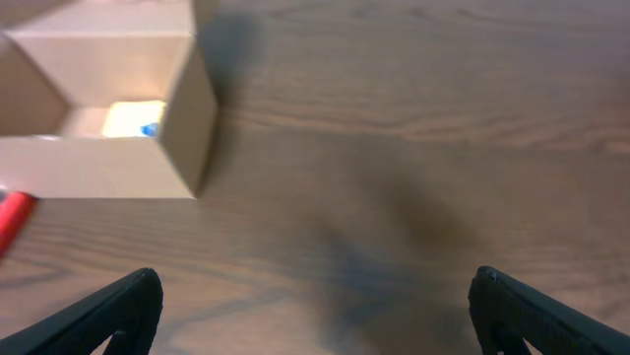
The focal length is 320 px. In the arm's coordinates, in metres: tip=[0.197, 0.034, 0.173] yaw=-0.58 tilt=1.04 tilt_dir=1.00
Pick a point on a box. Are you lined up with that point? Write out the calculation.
Box: at (94, 54)
Spot straight below the gripper: below the picture
Offset right in the picture ≈ -0.234 m
Offset up in the picture ≈ 0.271 m
Picture right, in the arm's axes = (cos(yaw), sin(yaw)) = (cos(-0.58), sin(-0.58)) = (0.836, -0.548)
Picture up, in the arm's axes = (-sin(yaw), cos(yaw)) = (0.548, 0.836)
Move = offset right × picture right + offset up × picture up = -0.234 × (0.836, -0.548) + 0.271 × (0.548, 0.836) = (-0.047, 0.355) m
Target = tip + move = (0.197, 0.034) + (-0.047, 0.355) = (0.150, 0.389) m
Distance to move = √((-0.047)² + 0.355²) = 0.358 m
Lined up (within 0.02 m)? 0.358 ≥ 0.02, so no
